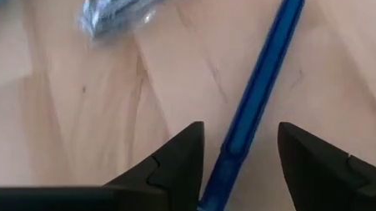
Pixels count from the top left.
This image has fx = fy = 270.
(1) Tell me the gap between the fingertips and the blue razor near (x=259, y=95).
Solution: roughly 0.7 in
